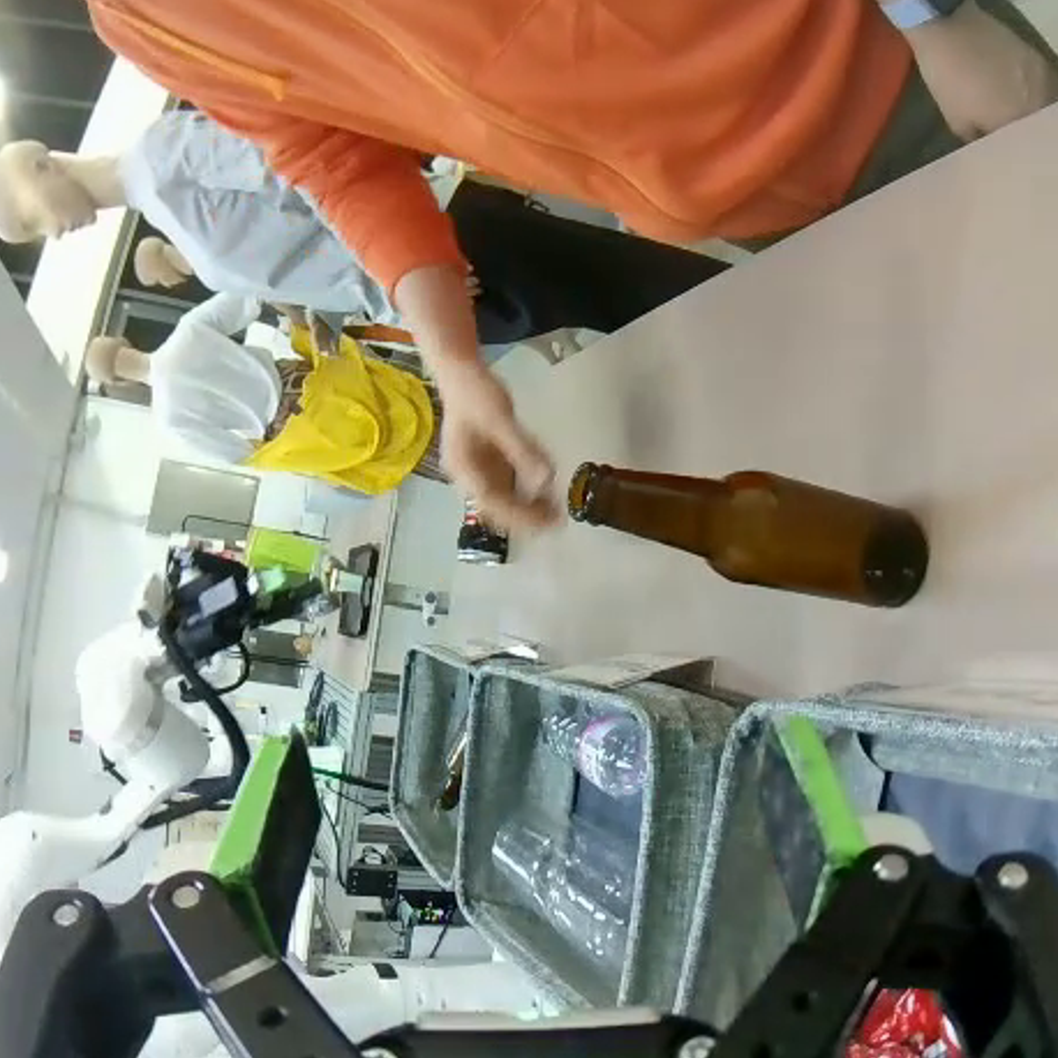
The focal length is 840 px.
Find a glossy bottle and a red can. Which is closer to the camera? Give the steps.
Glossy bottle: at (770, 532), depth: about 36.6 cm
Red can: at (906, 1029), depth: about 29.4 cm
Depths: 29.4 < 36.6
Closer: red can
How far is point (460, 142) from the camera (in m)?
0.557
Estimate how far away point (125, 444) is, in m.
5.132
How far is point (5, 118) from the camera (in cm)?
381.6
